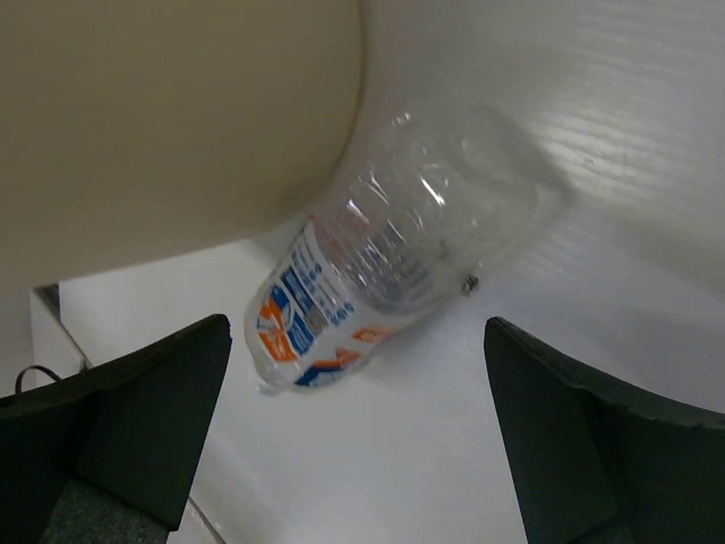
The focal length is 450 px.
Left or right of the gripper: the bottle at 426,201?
Right
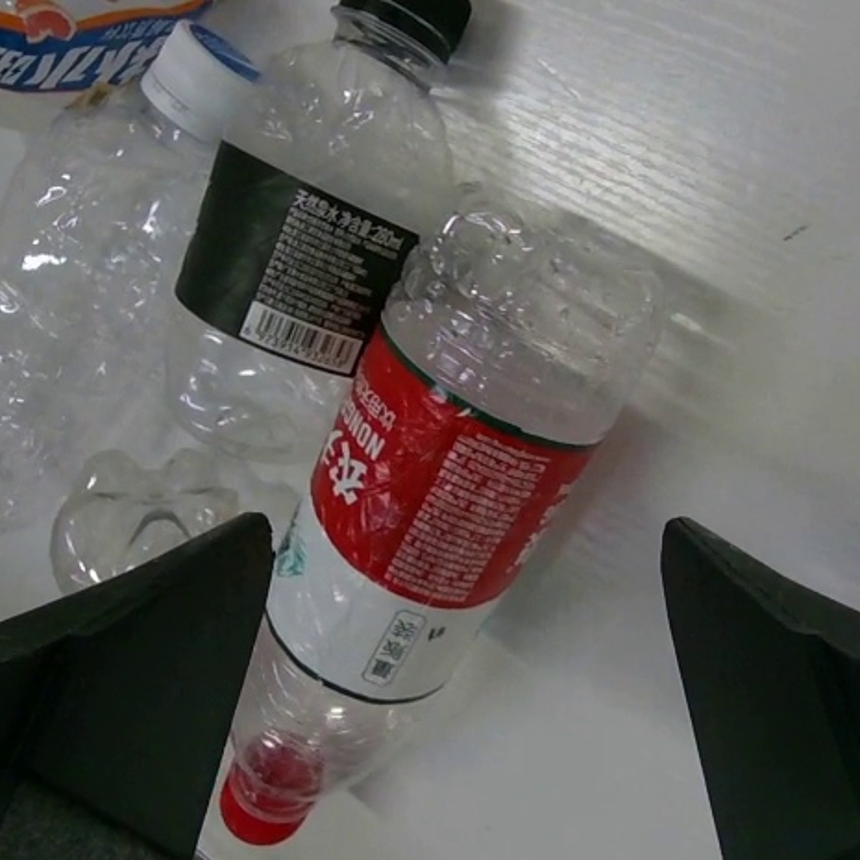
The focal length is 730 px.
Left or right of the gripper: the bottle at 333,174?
Left
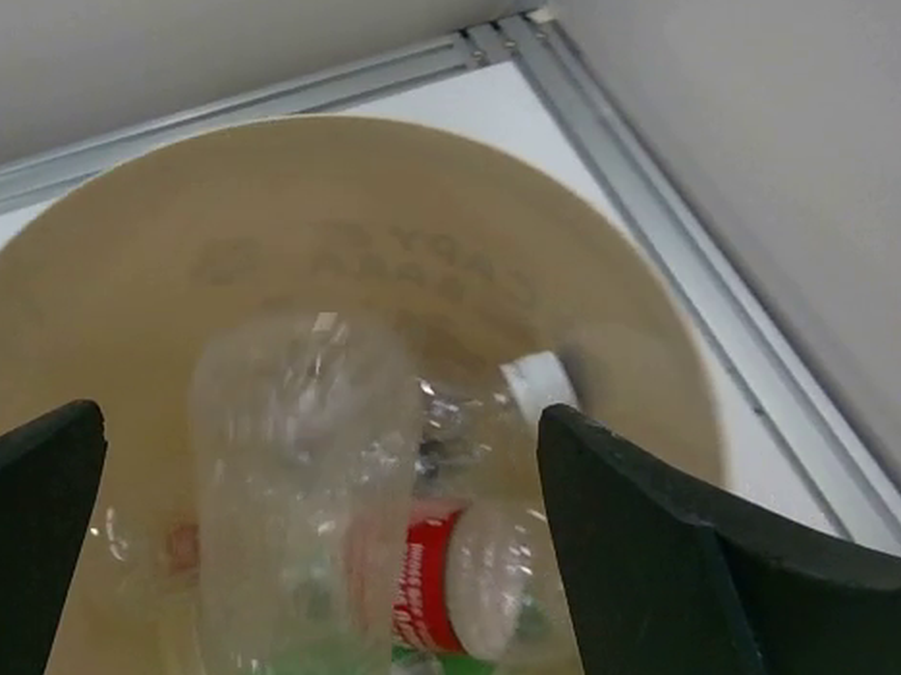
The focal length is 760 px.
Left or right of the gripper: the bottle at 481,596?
Right
